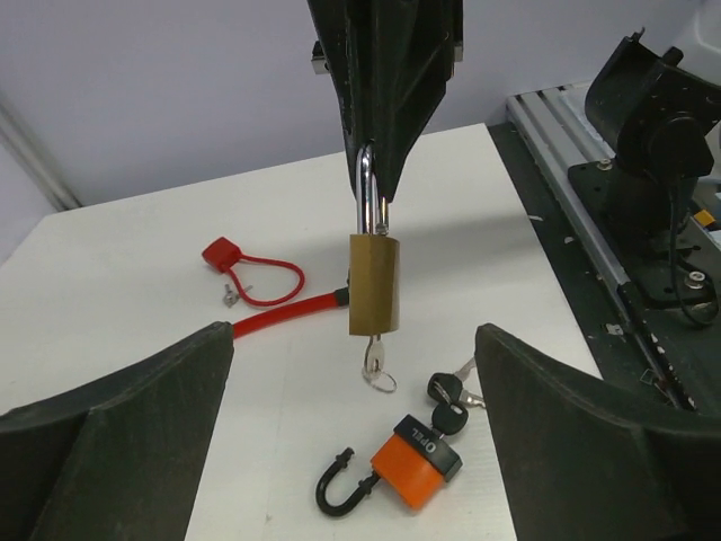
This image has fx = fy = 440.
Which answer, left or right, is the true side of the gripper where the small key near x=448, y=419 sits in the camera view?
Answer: right
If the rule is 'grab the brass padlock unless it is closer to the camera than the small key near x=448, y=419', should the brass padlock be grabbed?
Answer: no
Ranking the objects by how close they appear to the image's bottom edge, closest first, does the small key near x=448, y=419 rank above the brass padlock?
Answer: yes
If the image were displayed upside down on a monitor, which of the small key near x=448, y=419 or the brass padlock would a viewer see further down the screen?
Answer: the brass padlock
